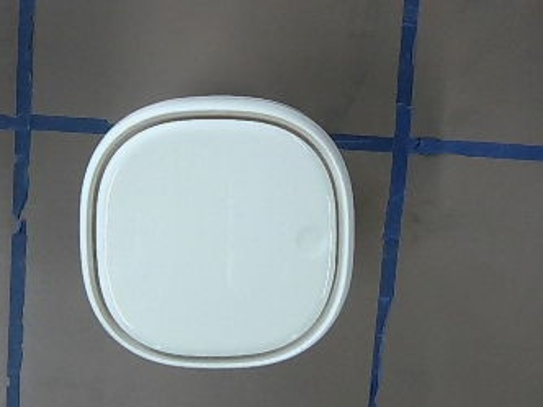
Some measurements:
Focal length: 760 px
Q1. Find which of the surface at (516,10) and the surface at (345,268) lies farther from the camera.
A1. the surface at (516,10)

Q2. Find which of the surface at (447,36) and the surface at (233,118) lies farther from the camera.
A2. the surface at (447,36)

Q3. the depth at the surface at (0,17)?
A3. about 18.4 inches

Q4. Estimate depth: the surface at (412,322).
A4. about 19.9 inches

Q5. What's the camera depth reading for the surface at (298,360)?
A5. about 20.0 inches

